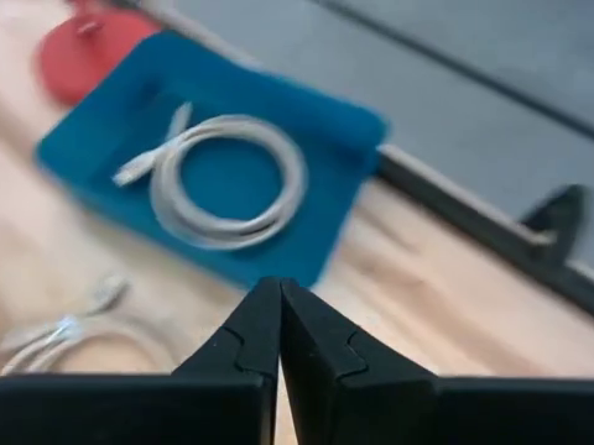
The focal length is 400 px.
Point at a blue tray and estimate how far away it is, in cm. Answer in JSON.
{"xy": [170, 74], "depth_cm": 43.3}
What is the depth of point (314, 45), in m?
1.84
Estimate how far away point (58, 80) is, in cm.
42.8
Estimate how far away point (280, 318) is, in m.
0.08
